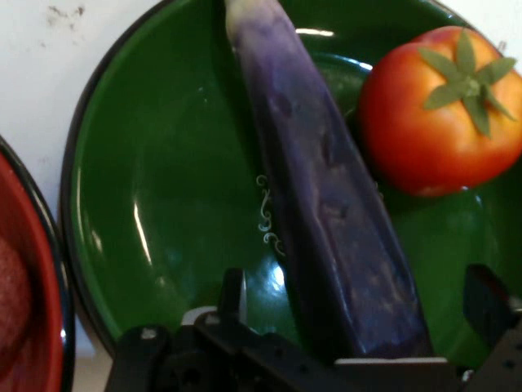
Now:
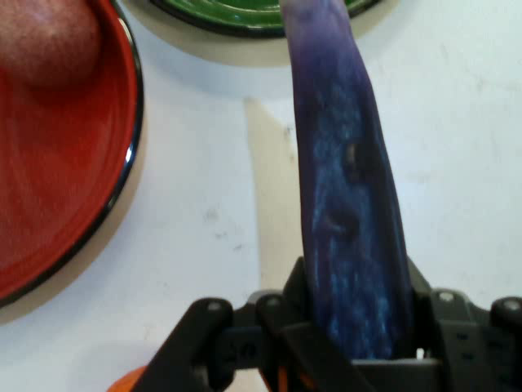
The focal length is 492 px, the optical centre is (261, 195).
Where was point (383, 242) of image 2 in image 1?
moved
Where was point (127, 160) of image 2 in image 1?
out of view
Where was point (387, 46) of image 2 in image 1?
out of view
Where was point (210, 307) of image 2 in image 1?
on the gripper
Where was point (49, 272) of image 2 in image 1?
out of view
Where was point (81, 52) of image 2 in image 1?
out of view
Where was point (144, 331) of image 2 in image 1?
out of view
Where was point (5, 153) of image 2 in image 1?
out of view
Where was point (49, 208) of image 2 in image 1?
out of view
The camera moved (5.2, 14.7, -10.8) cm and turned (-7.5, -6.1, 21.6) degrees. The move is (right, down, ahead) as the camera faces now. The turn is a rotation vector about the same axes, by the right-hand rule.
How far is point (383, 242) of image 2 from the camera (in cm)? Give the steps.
In image 1: it moved, so can't triangulate
Estimated depth ≈ 15.2 cm
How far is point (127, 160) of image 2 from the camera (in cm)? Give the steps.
In image 1: out of view, so can't triangulate
Estimated depth ≈ 27.6 cm
